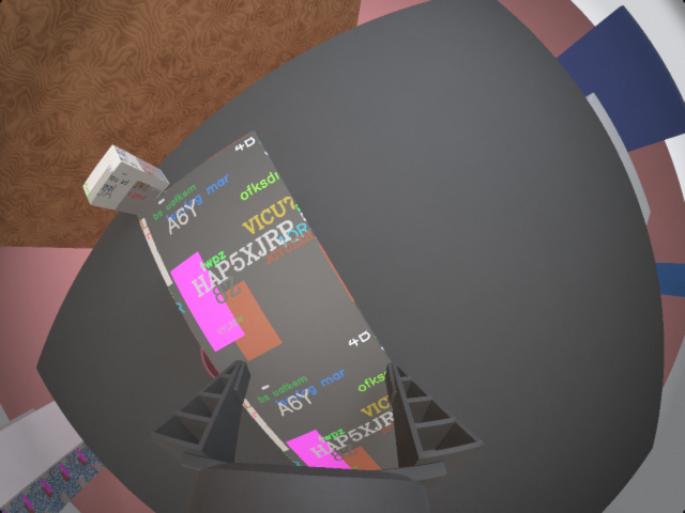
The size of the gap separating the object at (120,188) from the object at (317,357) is 7.3 cm.
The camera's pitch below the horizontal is 87 deg.
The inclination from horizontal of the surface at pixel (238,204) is 0 deg.
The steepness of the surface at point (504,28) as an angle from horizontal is 0 deg.
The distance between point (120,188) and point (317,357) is 21.4 cm.
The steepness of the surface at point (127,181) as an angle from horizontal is 90 deg.
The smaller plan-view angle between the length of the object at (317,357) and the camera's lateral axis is 59 deg.
